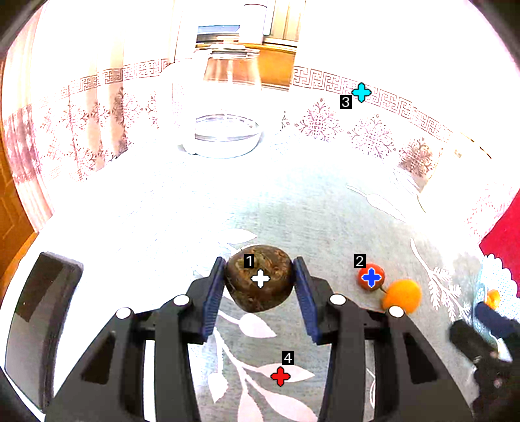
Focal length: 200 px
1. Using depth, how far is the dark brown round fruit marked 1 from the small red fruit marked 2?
~0.123 meters
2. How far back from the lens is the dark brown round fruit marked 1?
~0.102 meters
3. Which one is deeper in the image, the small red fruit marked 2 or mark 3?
Mark 3
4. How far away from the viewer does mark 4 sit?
~0.106 meters
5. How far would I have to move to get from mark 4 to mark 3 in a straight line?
~0.556 meters
